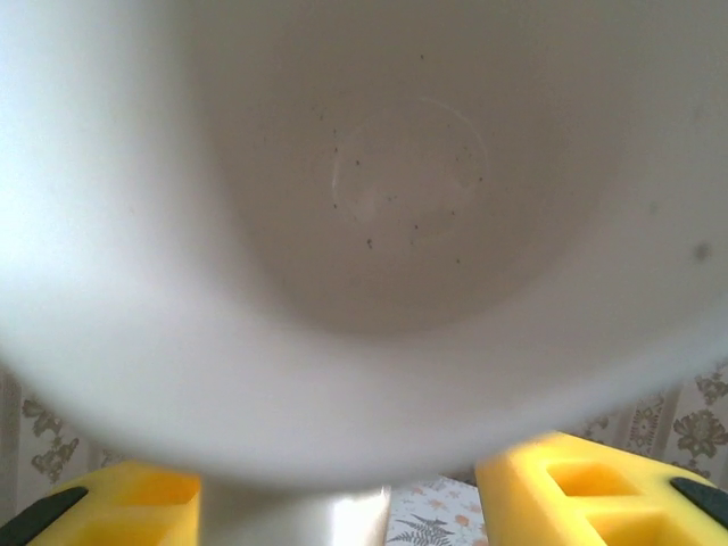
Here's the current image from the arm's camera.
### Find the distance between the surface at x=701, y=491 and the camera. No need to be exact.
6 cm, roughly.

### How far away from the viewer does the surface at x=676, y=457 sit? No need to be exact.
I'd say 64 cm.

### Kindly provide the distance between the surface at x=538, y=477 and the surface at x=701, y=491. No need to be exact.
approx 2 cm

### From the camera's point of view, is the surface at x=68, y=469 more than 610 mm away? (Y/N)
N

